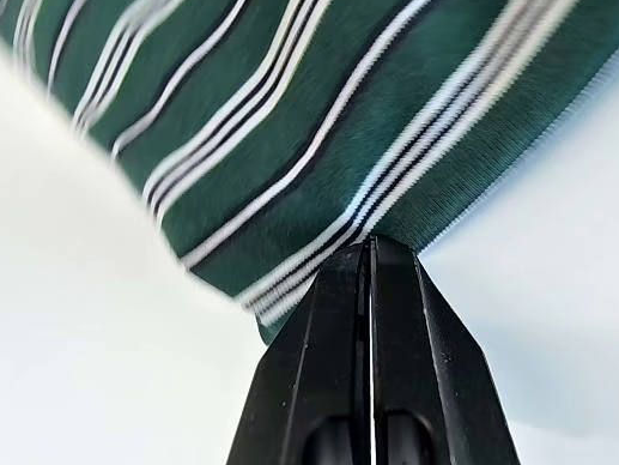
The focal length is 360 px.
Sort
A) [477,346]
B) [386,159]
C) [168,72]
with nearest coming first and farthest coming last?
1. [477,346]
2. [386,159]
3. [168,72]

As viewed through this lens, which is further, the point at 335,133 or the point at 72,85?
the point at 72,85

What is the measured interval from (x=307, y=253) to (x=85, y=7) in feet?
0.418

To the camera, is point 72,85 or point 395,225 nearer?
point 395,225

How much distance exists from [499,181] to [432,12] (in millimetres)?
39

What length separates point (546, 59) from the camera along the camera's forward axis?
0.228ft

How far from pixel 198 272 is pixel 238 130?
0.152 ft

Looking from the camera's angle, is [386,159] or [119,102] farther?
[119,102]

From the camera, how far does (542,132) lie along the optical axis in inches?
2.83

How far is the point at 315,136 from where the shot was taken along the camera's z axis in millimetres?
94

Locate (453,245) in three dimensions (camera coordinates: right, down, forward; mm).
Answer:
(35, 3, 86)

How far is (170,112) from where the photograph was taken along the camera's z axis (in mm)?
121

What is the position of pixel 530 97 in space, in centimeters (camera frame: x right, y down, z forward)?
(4.6, -2.8, 7.2)

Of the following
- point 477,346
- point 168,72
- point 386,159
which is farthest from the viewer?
point 168,72

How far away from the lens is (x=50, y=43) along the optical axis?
15.6 cm

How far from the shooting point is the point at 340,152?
0.299 feet

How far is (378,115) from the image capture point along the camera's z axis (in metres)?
0.085

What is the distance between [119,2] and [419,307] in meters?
0.143

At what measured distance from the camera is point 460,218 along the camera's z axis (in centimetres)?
8.4

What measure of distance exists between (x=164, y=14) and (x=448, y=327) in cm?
12.6

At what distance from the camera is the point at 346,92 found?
0.088 m

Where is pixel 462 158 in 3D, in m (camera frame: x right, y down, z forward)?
(0.035, -0.017, 0.080)

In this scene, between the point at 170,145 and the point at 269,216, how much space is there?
0.044 m
